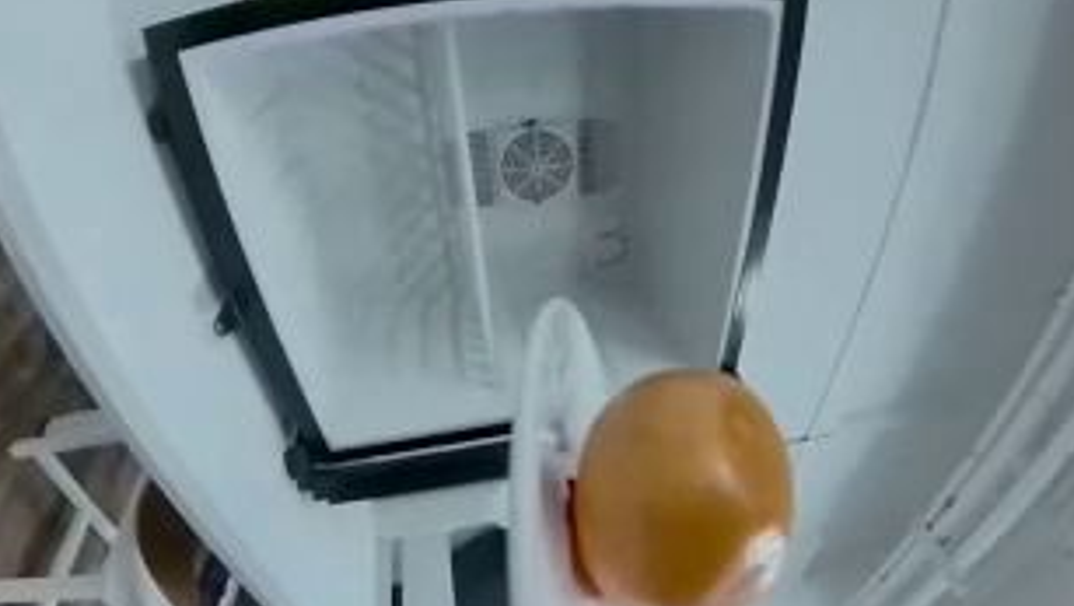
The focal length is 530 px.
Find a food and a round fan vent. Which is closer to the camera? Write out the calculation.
Food: at (683, 502), depth: about 14.1 cm
Round fan vent: at (537, 159), depth: about 56.8 cm
Compare the depths: 14.1 < 56.8
Closer to the camera: food
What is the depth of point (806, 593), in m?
2.880
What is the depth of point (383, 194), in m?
0.561
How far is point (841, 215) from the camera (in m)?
1.261
